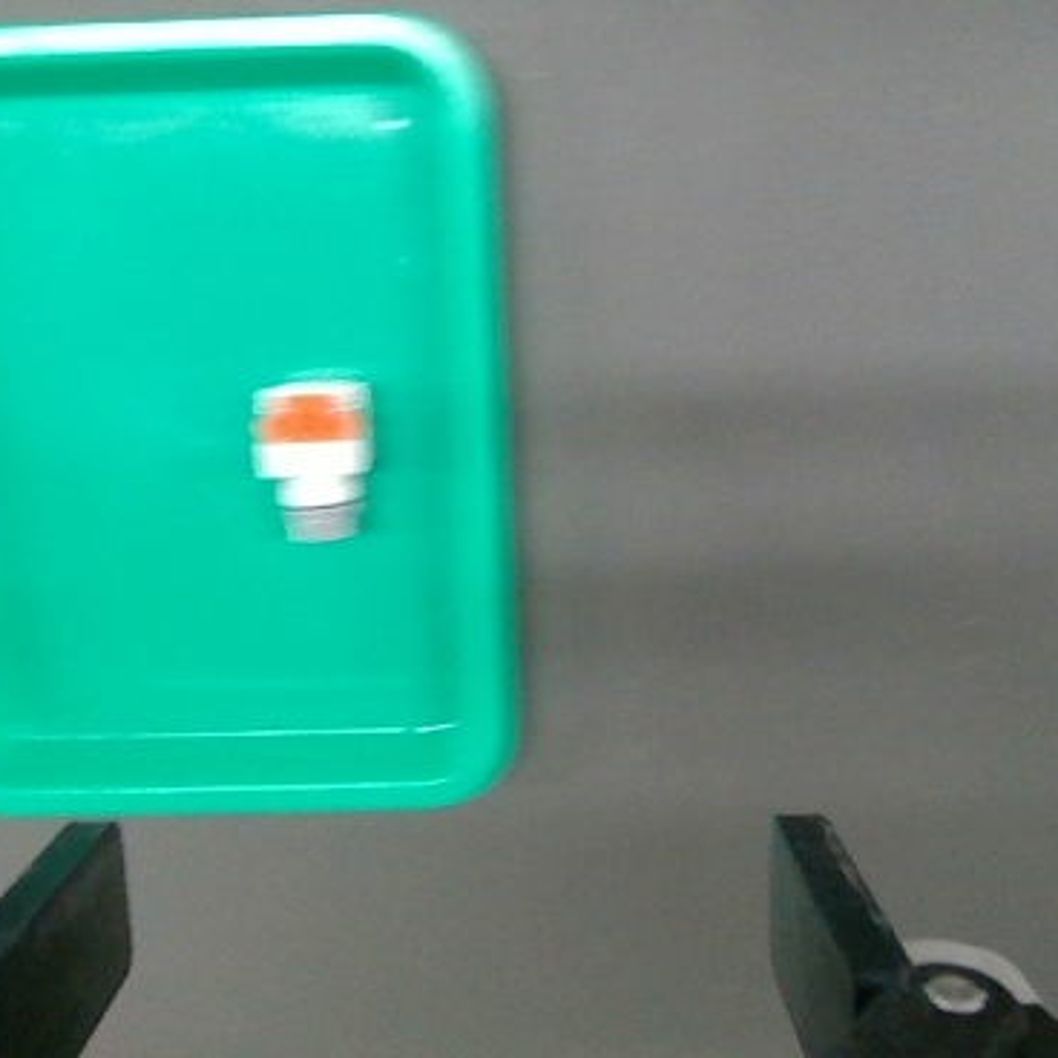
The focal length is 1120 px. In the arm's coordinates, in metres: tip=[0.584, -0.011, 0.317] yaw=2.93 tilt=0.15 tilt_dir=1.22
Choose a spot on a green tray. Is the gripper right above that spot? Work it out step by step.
Green tray: pixel (96, 231)
Spot straight below the gripper: (513, 441)
Error right in the picture ≈ -0.168 m
Error up in the picture ≈ 0.093 m
Picture right, in the arm's axes = (cos(yaw), sin(yaw)) = (cos(2.93), sin(2.93)) = (-0.978, 0.210)
Picture up, in the arm's axes = (-sin(yaw), cos(yaw)) = (-0.210, -0.978)
Move = error right × picture right + error up × picture up = -0.168 × (-0.978, 0.210) + 0.093 × (-0.210, -0.978) = (0.145, -0.126) m
Goal = tip + move = (0.584, -0.011) + (0.145, -0.126) = (0.729, -0.137) m
Length of the move = √(0.145² + (-0.126)²) = 0.192 m
Lined up (within 0.02 m)? 0.192 ≥ 0.02, so no
